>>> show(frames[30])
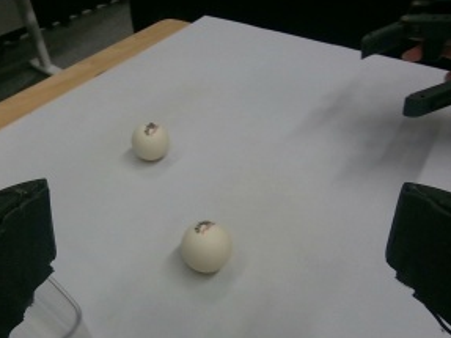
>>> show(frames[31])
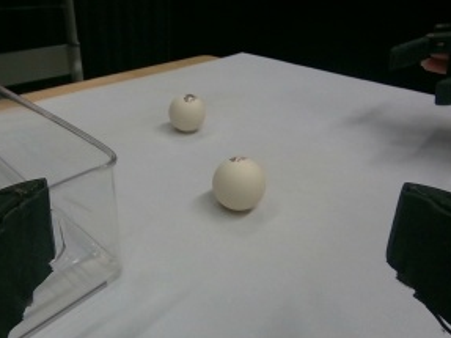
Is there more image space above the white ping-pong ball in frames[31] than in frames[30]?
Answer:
no
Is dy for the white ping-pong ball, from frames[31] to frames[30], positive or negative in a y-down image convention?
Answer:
positive
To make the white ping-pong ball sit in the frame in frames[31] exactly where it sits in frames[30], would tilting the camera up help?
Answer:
yes
